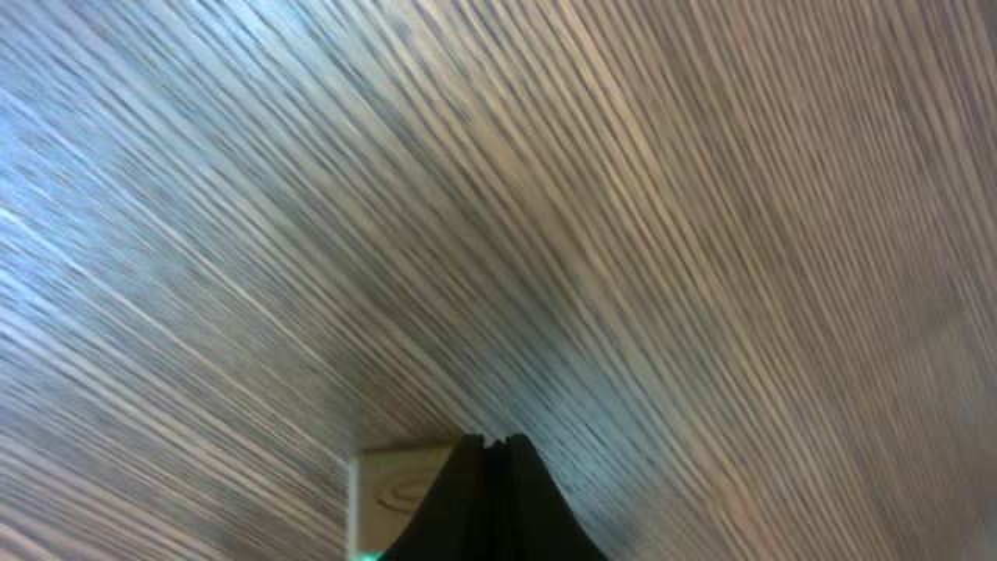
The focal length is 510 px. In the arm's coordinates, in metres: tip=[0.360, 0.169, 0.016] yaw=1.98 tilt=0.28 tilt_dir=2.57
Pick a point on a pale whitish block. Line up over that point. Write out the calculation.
Pale whitish block: pixel (393, 476)
Going straight down, the gripper lands at: (468, 388)
Gap right in the image ≈ -0.019 m
Gap up in the image ≈ -0.017 m
Image right, in the arm's axes = (cos(yaw), sin(yaw)) = (cos(1.98), sin(1.98)) = (-0.398, 0.917)
Image up, in the arm's axes = (-sin(yaw), cos(yaw)) = (-0.917, -0.398)
Move = gap right × image right + gap up × image up = -0.019 × (-0.398, 0.917) + (-0.017) × (-0.917, -0.398) = (0.023, -0.011) m
Goal = tip + move = (0.360, 0.169) + (0.023, -0.011) = (0.383, 0.158) m
Length of the move = √(0.023² + (-0.011)²) = 0.025 m
Lined up to begin with (within 0.02 m)? 0.025 ≥ 0.02, so no
